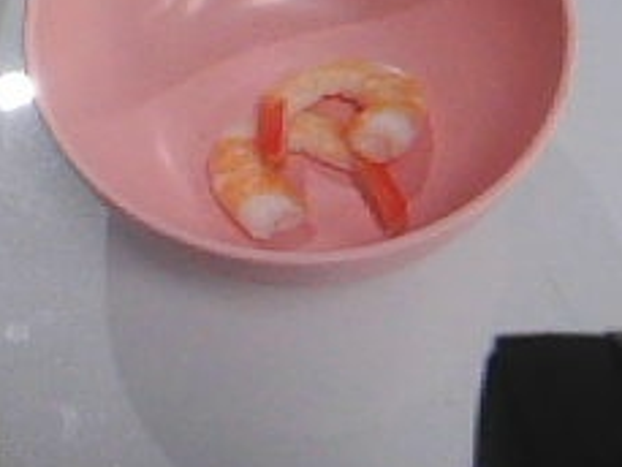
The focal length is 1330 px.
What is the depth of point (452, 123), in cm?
35.1
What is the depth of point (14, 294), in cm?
35.4
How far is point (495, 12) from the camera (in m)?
0.35
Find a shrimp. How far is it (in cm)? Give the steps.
Pixel: (253, 191)
Opposite edges: (214, 146), (288, 230)
Size in pixels = sqrt((288 - 214)**2 + (230 - 146)**2) = 112 px
Actual size ~ 3.0 cm
Distance = focal length * actual size / size in pixels = 1330 * 3.0 / 112 = 35.6 cm
